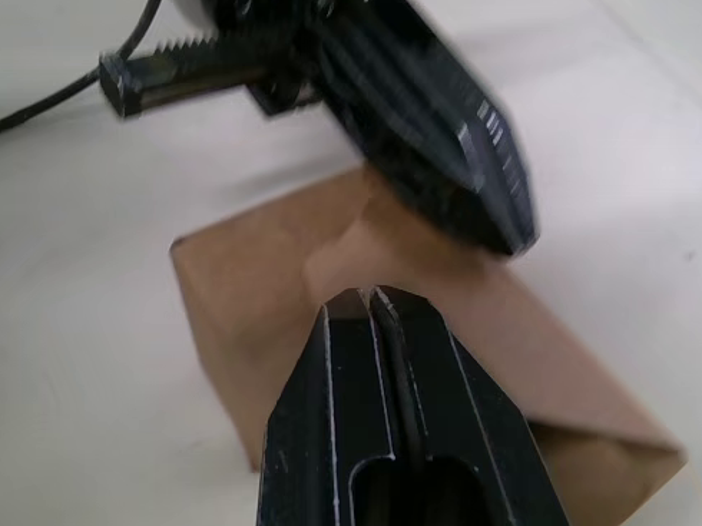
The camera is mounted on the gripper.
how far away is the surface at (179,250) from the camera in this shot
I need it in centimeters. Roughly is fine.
About 12 centimeters from the camera.

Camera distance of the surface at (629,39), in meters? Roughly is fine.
0.29 meters.

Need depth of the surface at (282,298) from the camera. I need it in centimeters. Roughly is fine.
12 centimeters, roughly.

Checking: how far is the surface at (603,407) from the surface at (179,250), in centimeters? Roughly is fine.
I'd say 9 centimeters.

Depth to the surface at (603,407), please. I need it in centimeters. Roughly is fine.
About 10 centimeters from the camera.

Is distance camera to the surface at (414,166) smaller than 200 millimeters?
Yes

